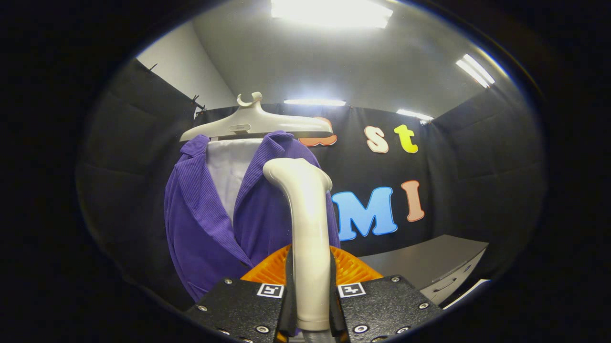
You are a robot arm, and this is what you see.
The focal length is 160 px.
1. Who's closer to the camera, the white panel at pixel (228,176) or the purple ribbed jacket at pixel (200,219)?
the purple ribbed jacket
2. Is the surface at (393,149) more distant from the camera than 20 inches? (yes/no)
yes
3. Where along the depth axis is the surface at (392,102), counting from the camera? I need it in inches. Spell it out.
one hundred two inches
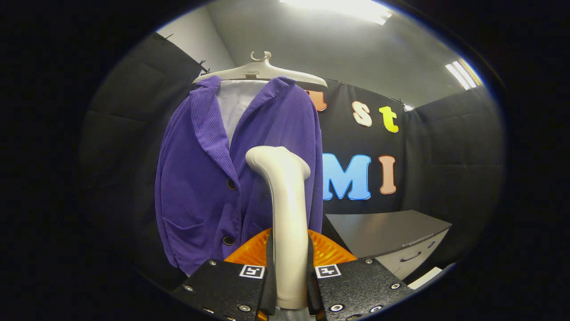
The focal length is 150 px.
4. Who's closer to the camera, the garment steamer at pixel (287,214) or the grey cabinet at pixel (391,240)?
the garment steamer
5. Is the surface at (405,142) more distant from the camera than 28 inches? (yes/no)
yes
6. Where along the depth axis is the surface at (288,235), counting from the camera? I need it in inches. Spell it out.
four inches
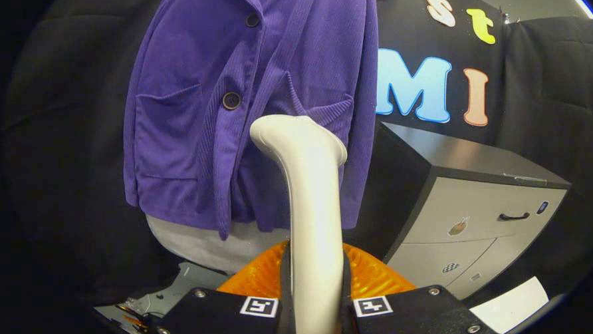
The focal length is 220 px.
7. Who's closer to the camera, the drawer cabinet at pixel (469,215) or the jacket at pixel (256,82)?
the jacket
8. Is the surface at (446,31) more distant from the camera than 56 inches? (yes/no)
no
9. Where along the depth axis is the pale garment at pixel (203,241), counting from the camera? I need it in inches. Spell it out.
thirteen inches
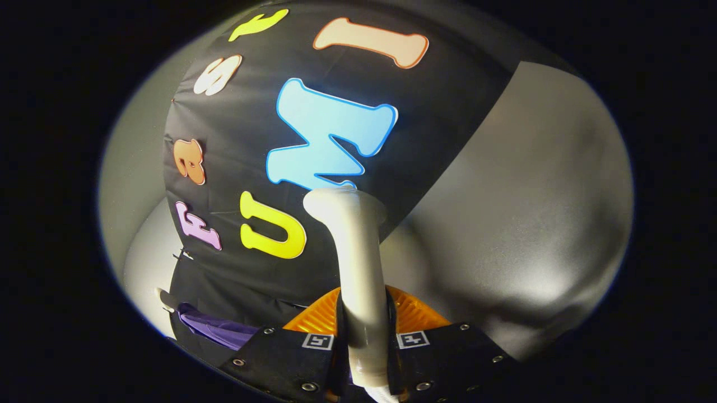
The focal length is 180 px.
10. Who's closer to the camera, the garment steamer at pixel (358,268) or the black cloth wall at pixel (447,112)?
the garment steamer
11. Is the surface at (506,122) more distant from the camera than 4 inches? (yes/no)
yes
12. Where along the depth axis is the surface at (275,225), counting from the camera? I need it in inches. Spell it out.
twenty-four inches
